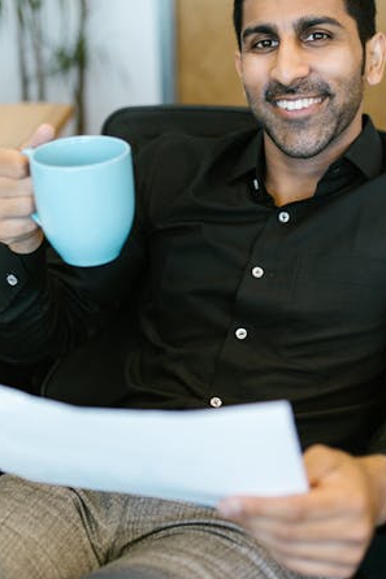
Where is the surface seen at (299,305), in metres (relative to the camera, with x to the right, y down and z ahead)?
(0.14, 0.02, 1.23)

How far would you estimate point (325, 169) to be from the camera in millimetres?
1354

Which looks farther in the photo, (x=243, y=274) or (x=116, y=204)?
(x=243, y=274)

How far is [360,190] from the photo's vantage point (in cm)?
126

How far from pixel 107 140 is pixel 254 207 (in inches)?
14.6

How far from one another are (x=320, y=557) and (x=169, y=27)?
2.54 meters

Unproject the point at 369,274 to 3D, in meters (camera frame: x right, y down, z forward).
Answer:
(0.24, -0.02, 1.21)

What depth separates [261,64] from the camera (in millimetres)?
1293

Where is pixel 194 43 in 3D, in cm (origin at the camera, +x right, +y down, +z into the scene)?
(0, -86, 312)

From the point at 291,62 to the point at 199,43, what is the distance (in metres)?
1.95

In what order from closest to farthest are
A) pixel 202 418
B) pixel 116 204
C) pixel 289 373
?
pixel 202 418, pixel 116 204, pixel 289 373

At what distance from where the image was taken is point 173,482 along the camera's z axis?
82 cm

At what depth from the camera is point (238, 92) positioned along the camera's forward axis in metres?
3.17

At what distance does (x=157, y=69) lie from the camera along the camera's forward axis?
316cm

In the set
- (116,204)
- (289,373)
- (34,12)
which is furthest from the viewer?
(34,12)

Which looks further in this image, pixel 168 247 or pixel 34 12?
pixel 34 12

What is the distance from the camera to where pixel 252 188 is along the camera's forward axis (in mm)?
1352

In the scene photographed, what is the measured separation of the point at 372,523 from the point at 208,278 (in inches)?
21.8

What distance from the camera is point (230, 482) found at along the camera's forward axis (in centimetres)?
78

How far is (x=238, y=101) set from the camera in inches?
126

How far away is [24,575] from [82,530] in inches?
4.1

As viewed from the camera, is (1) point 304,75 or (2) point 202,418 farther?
(1) point 304,75

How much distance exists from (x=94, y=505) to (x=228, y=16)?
2233mm
